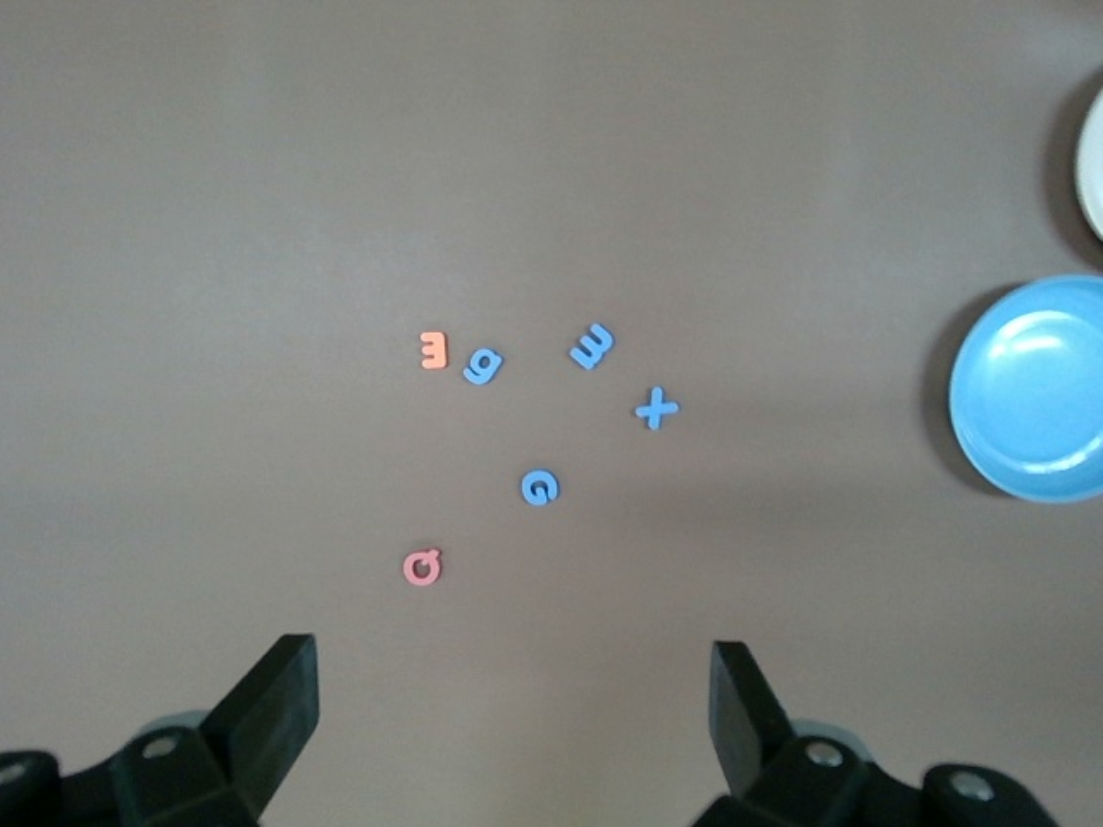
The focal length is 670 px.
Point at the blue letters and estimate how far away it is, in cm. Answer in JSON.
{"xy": [592, 347], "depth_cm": 59.2}
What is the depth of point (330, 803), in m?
0.652
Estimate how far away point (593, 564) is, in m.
0.622
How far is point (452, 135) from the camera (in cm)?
57.6
